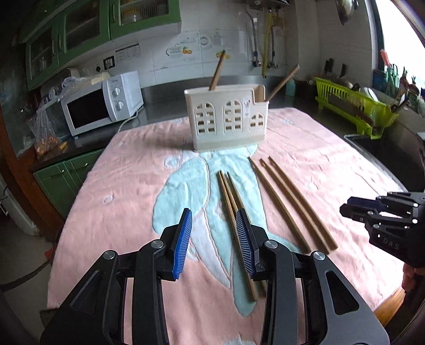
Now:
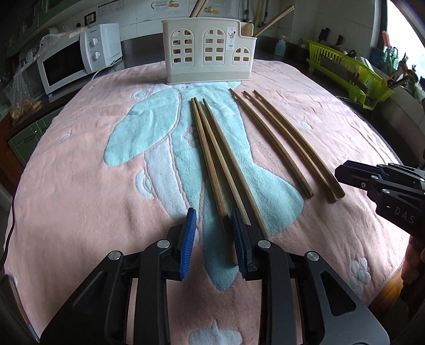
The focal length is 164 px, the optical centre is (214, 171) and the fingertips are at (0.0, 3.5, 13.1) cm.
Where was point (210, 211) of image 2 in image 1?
[237, 268]
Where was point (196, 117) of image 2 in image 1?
[223, 191]
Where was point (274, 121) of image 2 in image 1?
[285, 189]
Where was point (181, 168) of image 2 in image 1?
[216, 238]
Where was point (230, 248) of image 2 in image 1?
[251, 291]
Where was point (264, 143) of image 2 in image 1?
[276, 212]
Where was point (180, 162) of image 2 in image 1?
[214, 233]
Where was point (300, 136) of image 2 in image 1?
[306, 201]
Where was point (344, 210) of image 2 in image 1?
[337, 258]
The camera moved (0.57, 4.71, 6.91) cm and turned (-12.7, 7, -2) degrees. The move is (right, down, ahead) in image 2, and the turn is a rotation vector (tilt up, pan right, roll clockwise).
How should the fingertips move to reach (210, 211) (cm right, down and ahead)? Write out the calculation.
Same point in image 1: (237, 268)
Lens distortion: too large to triangulate
Depth ≈ 13.4 cm
Right of the camera = (x - centre x) * depth / focal length = (210 - 214) * 13.4 / 164 = -0.3 cm
Down from the camera = (y - centre y) * depth / focal length = (211 - 171) * 13.4 / 164 = 3.3 cm
From the fingertips = (right, down, depth) - fingertips = (-0.3, 3.3, 13.4) - (0.0, 3.5, 13.1) = (-0.3, -0.2, 0.3) cm
Between the fingers? yes
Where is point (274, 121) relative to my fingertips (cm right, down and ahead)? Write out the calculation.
Same point in image 1: (285, 189)
Lens distortion: too large to triangulate
Depth ≈ 22.0 cm
Right of the camera ≈ 8.8 cm
Down from the camera ≈ -7.3 cm
From the fingertips = (right, down, depth) - fingertips = (8.8, -7.3, 22.0) - (0.0, 3.5, 13.1) = (8.8, -10.8, 8.9) cm
Between the fingers? no
